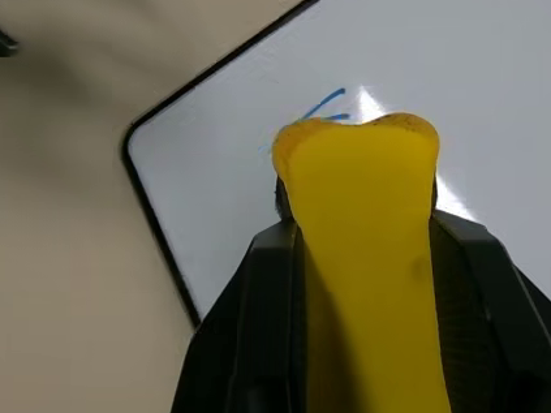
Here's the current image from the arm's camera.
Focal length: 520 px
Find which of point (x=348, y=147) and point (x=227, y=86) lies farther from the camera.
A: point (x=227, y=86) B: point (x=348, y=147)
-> A
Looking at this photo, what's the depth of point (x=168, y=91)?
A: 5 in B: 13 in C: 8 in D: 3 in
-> C
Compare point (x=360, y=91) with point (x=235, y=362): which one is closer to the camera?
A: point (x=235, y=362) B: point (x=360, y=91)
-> A
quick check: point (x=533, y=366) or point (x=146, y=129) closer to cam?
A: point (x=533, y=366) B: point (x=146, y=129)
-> A
